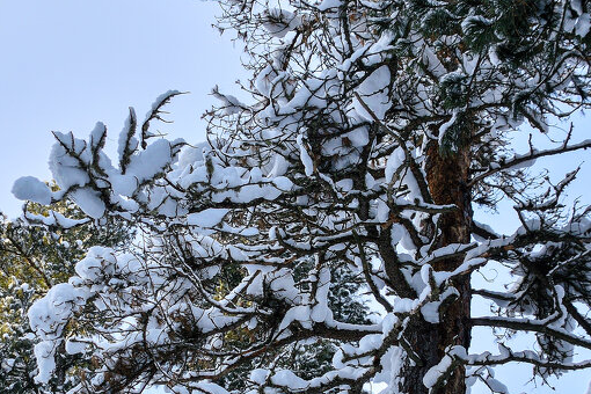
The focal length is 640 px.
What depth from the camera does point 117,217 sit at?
3235 mm

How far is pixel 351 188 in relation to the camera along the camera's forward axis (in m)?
4.83

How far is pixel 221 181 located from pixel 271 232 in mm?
869

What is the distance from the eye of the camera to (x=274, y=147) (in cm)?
430

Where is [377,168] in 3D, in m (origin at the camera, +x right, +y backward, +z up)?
(0.73, -5.78, 0.25)

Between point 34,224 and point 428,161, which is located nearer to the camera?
point 34,224

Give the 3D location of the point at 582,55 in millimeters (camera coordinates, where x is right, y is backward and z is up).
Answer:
(1720, -3911, 849)

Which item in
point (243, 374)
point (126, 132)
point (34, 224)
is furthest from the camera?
point (243, 374)

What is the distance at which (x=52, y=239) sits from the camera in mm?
9044

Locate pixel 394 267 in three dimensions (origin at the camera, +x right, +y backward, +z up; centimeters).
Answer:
(70, -455, -50)

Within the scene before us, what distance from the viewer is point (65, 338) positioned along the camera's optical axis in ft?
14.9

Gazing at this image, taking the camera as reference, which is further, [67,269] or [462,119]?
[67,269]

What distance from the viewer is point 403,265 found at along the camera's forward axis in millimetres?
4616

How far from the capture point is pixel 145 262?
14.3 feet

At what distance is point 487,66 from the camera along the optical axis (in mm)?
4307

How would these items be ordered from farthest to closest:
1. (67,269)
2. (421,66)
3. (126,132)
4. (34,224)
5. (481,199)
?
(67,269) → (481,199) → (421,66) → (34,224) → (126,132)

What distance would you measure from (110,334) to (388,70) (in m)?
2.76

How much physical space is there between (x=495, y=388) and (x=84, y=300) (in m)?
2.87

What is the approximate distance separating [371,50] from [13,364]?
679 cm

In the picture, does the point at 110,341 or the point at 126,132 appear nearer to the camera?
the point at 126,132

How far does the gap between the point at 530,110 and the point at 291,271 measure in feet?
7.20

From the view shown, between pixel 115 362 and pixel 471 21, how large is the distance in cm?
306

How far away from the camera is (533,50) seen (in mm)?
3773
